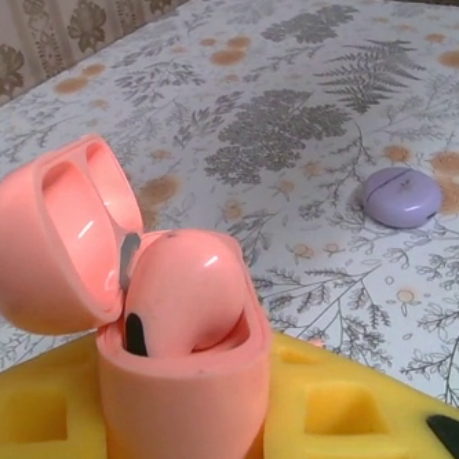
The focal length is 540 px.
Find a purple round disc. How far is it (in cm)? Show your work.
Position in the image: (403, 196)
Opposite edges: (361, 197), (441, 197)
Size in pixels = 441 - 361 = 80 px
Real size ≈ 4.9 cm
Depth = focal length × real size / size in pixels = 540 × 4.9 / 80 = 33.1 cm
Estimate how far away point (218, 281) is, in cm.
6.5
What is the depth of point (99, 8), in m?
0.722
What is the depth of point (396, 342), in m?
0.283
